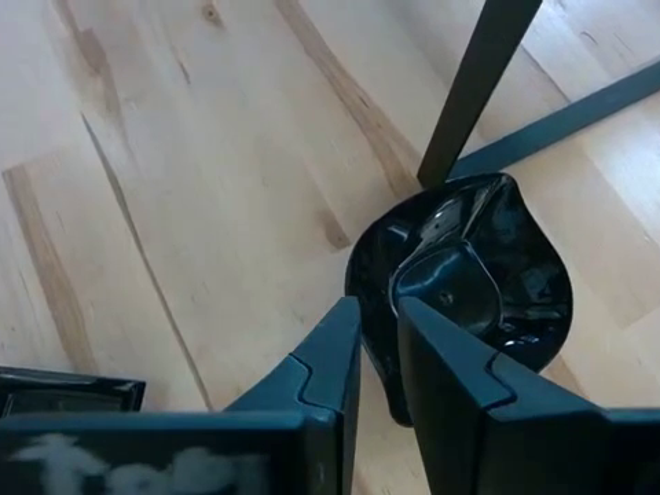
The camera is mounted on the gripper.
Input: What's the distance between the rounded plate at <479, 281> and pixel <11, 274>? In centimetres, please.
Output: Approx. 20.4 cm
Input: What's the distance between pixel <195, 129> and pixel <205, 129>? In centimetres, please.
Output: Approx. 0.5 cm
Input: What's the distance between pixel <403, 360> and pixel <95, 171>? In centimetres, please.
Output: Approx. 18.8 cm
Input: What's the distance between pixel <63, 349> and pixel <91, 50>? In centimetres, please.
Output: Approx. 15.7 cm
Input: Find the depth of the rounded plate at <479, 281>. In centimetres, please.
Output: Approx. 18.2 cm
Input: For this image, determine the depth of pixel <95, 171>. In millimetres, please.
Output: Approx. 219 mm
